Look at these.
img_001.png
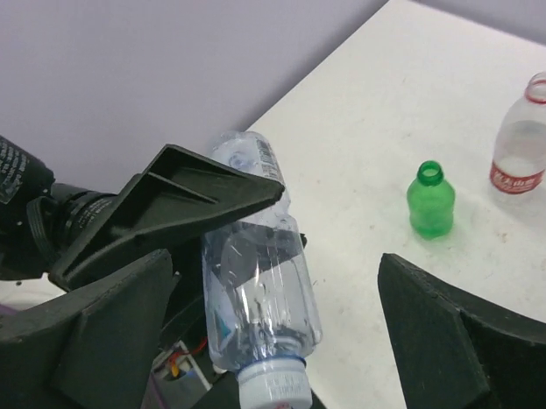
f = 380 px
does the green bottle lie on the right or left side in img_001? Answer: right
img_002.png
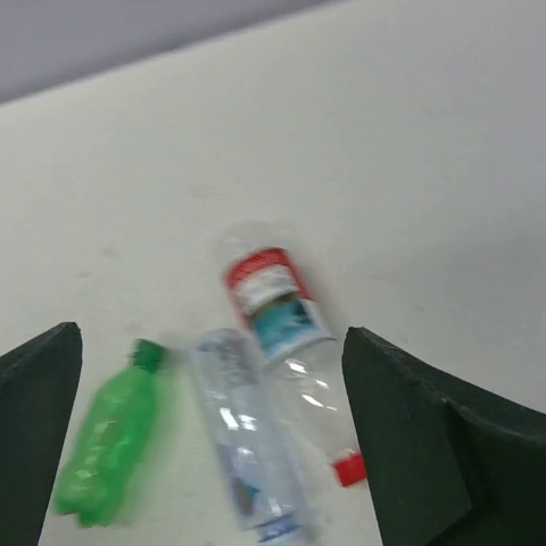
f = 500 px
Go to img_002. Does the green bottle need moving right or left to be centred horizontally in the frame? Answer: right
